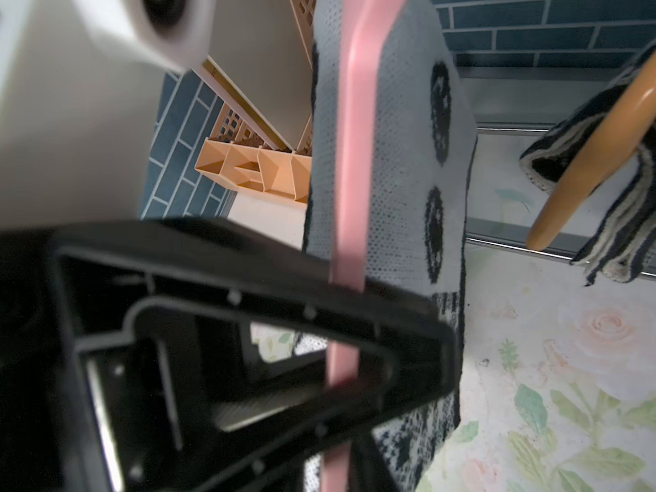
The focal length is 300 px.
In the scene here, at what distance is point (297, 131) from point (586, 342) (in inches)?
18.78

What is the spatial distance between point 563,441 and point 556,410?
0.030 m

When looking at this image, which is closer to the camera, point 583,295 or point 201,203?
point 583,295

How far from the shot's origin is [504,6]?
0.435 metres

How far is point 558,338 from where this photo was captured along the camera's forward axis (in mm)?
379

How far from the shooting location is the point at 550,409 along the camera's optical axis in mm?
363

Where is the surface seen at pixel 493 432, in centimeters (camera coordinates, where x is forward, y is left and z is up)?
(37.9, -20.7, -21.9)

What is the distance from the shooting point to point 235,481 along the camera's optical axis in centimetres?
6.3

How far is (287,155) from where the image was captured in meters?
0.513

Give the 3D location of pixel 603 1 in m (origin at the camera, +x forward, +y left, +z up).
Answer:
(0.384, -0.330, 0.274)

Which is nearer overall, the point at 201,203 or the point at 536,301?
the point at 536,301

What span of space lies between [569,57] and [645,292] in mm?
320

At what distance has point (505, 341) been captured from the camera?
39.9 centimetres

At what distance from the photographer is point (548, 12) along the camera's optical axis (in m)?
0.420

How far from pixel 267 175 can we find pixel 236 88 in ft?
0.603

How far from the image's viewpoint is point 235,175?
60.7 cm

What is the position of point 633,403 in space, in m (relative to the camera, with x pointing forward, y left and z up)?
(0.338, -0.335, -0.162)

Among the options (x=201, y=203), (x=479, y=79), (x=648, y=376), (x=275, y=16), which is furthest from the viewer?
(x=201, y=203)

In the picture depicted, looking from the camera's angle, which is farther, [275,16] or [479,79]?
[479,79]

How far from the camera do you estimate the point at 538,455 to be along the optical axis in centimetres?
35.7

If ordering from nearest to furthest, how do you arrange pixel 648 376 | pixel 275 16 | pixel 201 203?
pixel 648 376
pixel 275 16
pixel 201 203

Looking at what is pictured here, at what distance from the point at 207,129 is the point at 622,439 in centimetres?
79.3

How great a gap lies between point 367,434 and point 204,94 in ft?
2.303
